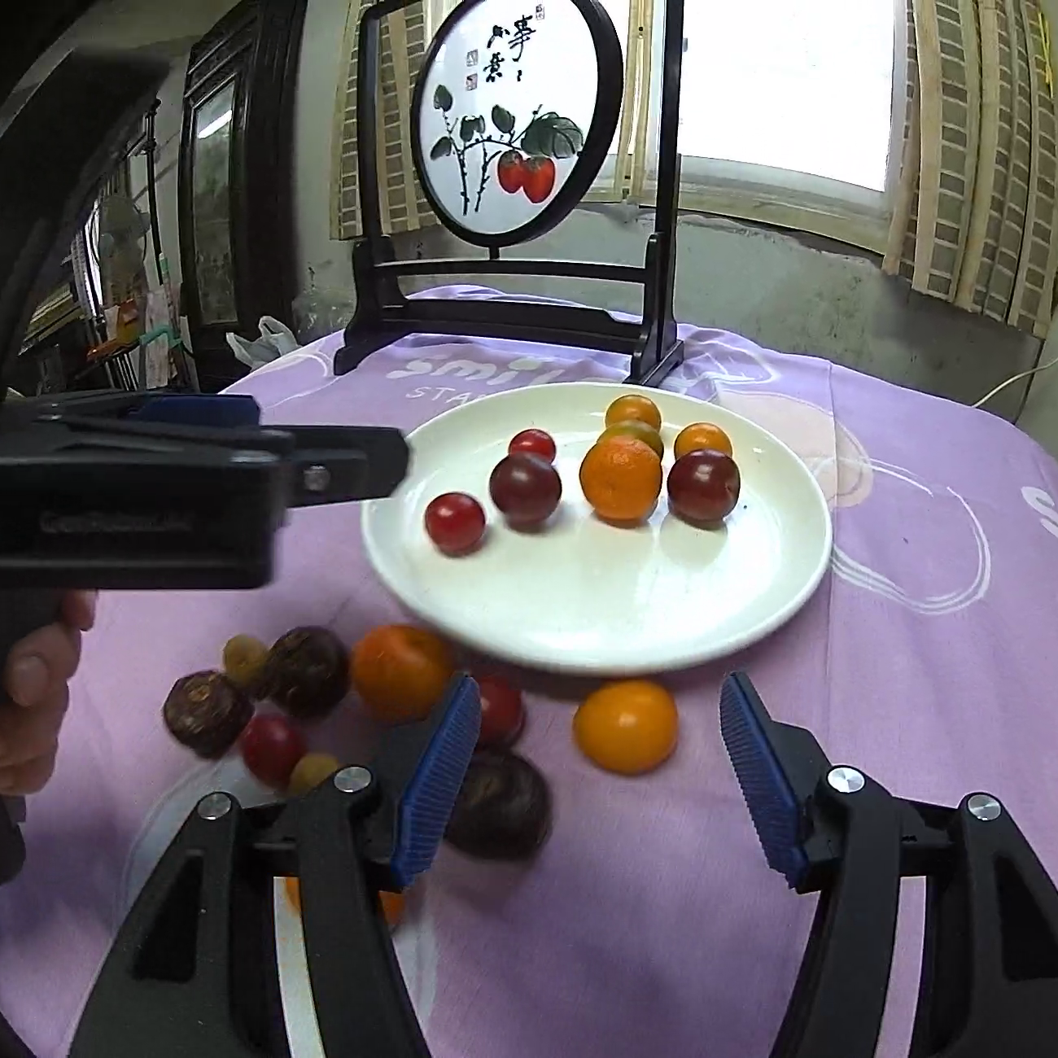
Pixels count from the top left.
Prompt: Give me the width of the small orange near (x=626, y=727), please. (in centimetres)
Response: about 3.9 centimetres

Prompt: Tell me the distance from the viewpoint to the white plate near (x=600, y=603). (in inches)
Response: about 9.5 inches

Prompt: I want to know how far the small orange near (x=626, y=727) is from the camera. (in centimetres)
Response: about 17.0 centimetres

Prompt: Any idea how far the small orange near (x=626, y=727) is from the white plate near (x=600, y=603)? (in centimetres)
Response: about 8.0 centimetres

